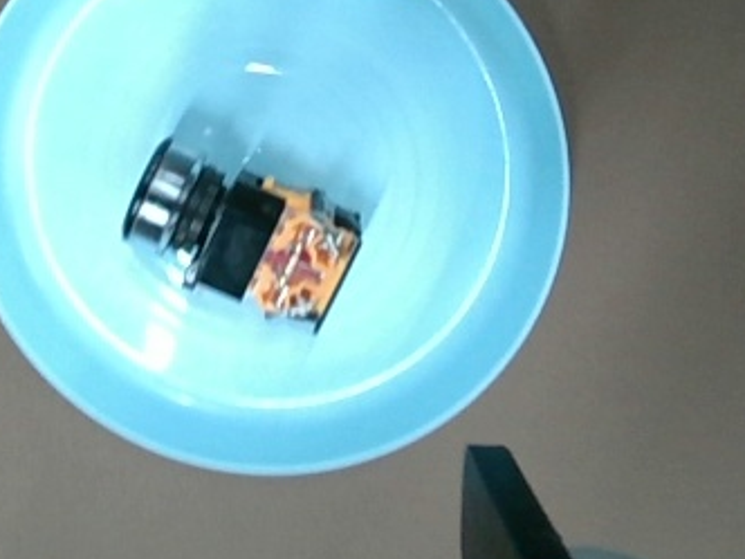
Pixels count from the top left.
Suppose the orange switch at pixel (243, 234) gets bumped rightward in the photo. Does that move it toward the centre?
Answer:
Yes
Would swinging the camera left bring the blue plate at pixel (1, 140) closer to the middle of the image?
Answer:
Yes
